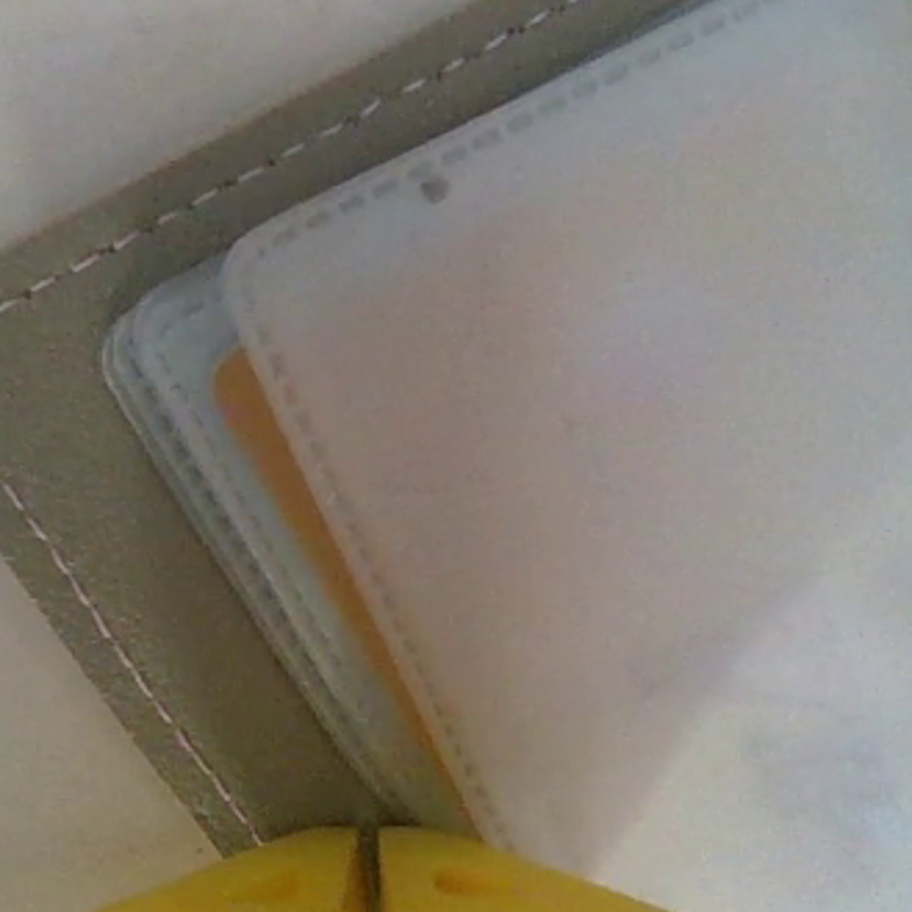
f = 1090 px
Query: In the wrist camera image, does the orange card near (292, 503) need to be moved right or left to be at the grey card holder near (56, 503)?
Result: Left
Query: To steer the gripper away from the grey card holder near (56, 503), which vertical direction in the image is correct?
Result: Down
